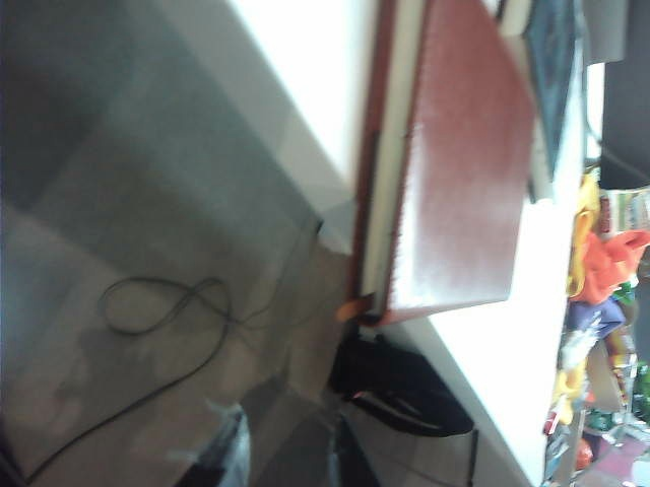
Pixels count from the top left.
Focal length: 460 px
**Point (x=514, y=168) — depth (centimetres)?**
29.7 centimeters

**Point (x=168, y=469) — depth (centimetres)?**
109.2 centimeters

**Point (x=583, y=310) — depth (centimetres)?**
99.5 centimeters

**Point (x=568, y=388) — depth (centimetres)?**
95.1 centimeters

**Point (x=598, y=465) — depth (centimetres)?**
129.8 centimeters

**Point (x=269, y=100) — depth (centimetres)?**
13.9 centimeters

